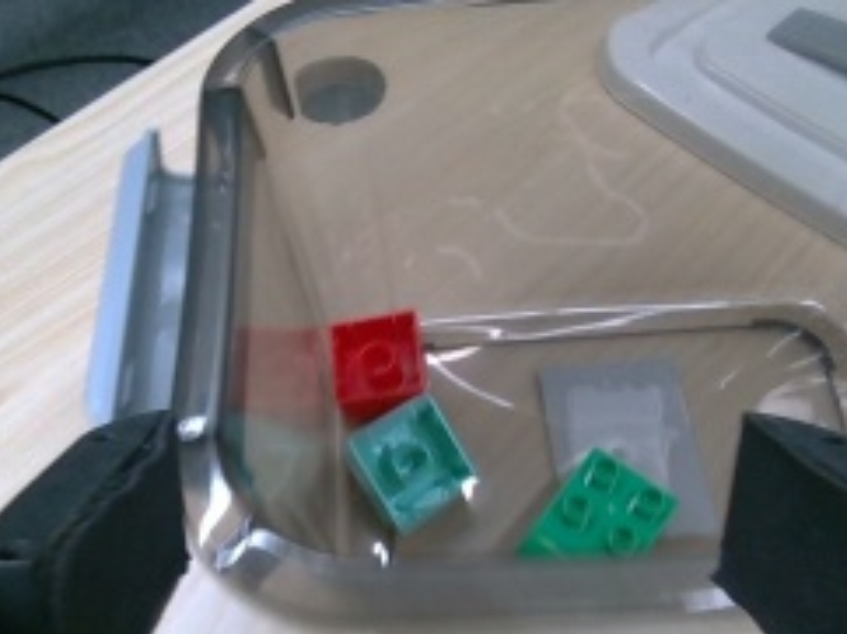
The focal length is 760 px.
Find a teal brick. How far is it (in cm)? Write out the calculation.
Position in the image: (411, 460)
Edges: (384, 418), (438, 513)
Apparent span = √((438 − 384)² + (513 − 418)²) = 109 px
Real span ≈ 3.6 cm
Distance = focal length × real span / apparent span = 760 × 3.6 / 109 = 25.1 cm
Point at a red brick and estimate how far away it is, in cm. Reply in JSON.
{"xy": [379, 359], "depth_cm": 27.1}
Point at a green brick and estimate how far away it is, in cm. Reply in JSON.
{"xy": [600, 509], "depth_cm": 23.9}
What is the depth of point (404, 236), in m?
0.288
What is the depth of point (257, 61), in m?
0.191
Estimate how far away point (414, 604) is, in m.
0.125
